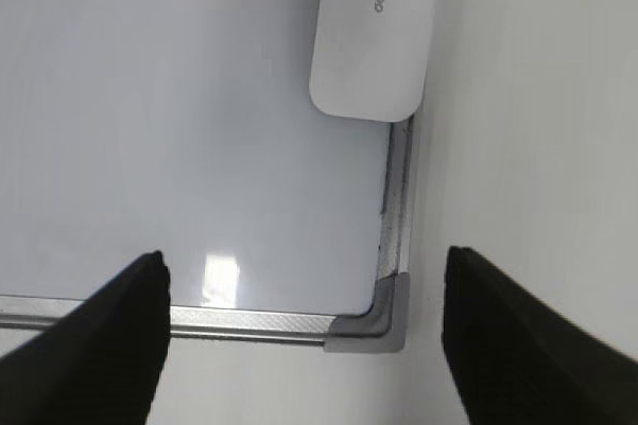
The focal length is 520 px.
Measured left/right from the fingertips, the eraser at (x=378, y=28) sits 4.3 centimeters to the right.
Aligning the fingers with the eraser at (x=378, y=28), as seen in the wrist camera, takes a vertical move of 2.9 centimeters up.
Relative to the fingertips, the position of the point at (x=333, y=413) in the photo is lower.
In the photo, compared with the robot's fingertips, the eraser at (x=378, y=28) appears higher.
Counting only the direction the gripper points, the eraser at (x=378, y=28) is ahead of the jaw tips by 19.4 centimeters.
